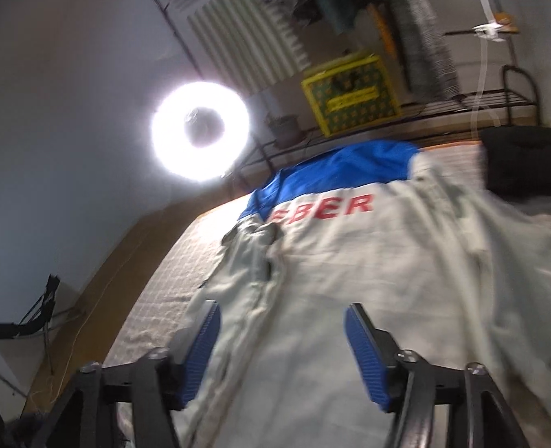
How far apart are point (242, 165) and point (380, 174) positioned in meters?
0.95

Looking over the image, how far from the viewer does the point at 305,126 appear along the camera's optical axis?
3.662 ft

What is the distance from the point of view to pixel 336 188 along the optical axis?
1.468 ft

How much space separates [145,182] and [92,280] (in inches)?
45.44

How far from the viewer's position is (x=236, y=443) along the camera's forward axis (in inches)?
6.57

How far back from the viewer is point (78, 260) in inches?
76.72

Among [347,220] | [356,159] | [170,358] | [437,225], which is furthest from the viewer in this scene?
[356,159]

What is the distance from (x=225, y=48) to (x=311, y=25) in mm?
390

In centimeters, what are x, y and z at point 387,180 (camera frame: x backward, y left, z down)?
(-39.5, -19.0, -7.6)

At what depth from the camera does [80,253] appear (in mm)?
1976

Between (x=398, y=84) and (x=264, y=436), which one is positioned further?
(x=398, y=84)

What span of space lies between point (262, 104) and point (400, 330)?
1.14m

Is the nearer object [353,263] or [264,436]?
[264,436]

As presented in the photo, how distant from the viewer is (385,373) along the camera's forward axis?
64 millimetres

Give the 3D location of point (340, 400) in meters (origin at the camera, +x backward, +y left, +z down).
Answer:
(-0.168, -0.054, 0.146)

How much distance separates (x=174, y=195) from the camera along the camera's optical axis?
7.759ft

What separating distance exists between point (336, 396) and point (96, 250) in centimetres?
276.1

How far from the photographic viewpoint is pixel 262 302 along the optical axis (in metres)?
0.31

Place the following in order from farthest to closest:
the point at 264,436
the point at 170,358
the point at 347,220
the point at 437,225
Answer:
1. the point at 347,220
2. the point at 437,225
3. the point at 264,436
4. the point at 170,358

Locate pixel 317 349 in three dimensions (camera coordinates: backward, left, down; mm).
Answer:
(-222, -41, 121)

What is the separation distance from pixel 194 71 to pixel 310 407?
1298 mm

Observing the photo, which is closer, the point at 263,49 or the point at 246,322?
the point at 246,322

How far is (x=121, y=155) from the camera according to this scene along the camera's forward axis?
221.3 centimetres
